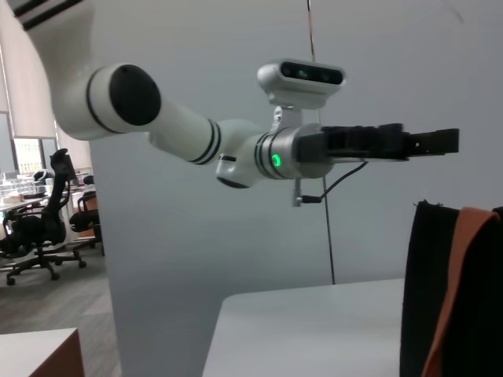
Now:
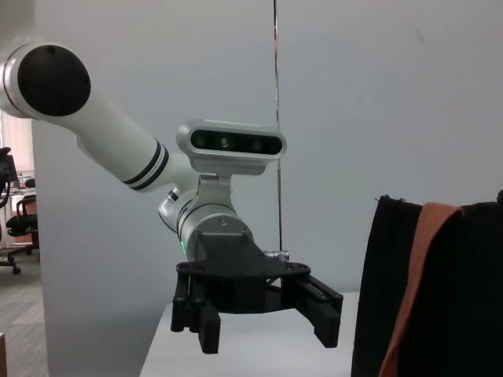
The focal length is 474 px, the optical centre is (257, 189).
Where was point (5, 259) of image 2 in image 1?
[71, 254]
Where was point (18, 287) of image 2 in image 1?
[85, 279]
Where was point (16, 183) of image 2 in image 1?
[75, 181]
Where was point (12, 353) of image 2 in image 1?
[84, 342]
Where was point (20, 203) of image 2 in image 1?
[81, 200]
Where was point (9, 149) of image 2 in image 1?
[65, 150]
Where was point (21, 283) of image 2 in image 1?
[87, 276]
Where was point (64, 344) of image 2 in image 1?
[133, 337]
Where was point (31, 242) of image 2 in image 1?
[94, 236]
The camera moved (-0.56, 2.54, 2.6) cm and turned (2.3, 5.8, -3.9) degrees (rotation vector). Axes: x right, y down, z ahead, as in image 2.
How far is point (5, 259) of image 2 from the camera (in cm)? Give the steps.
Match in image 1: (71, 254)
Lens distortion: small
Without the rotation = (71, 254) rotated by (-2.3, -5.8, 3.9) degrees = (7, 262)
Shift in y = 262 - 259 = 3 px, too small to triangulate
Depth by eye ≈ 375.2 cm
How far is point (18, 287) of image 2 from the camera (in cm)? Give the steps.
Match in image 1: (85, 279)
Lens distortion: small
Without the rotation = (85, 279) rotated by (-2.3, -5.8, 3.9) degrees = (20, 289)
Shift in x = 20 - 18 = 2 px, too small to triangulate
Depth by eye ≈ 314.8 cm
